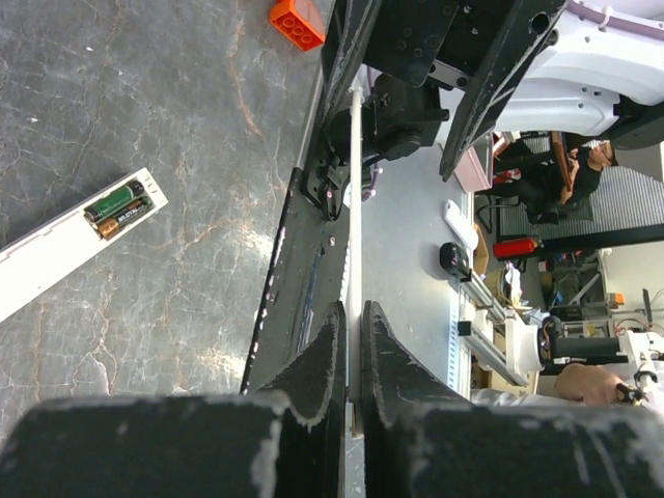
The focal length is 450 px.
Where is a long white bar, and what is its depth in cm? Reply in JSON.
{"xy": [38, 260], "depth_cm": 24.8}
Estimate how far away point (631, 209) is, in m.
4.007
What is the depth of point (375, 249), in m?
0.631
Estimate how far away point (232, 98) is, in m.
0.431
